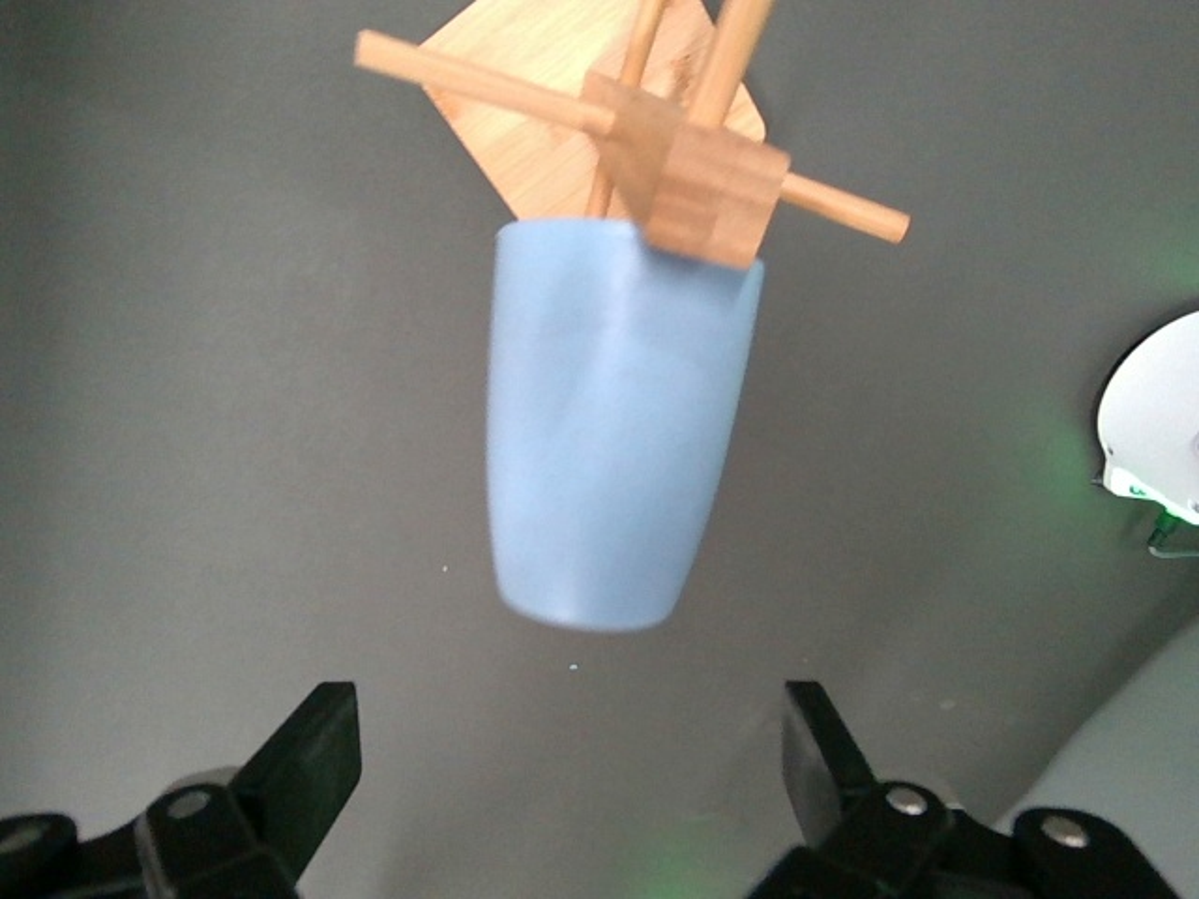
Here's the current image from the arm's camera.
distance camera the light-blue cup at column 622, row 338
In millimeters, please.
About 182 mm
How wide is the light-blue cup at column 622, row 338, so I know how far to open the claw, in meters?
About 0.068 m
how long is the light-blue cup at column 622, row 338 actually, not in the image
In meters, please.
About 0.105 m
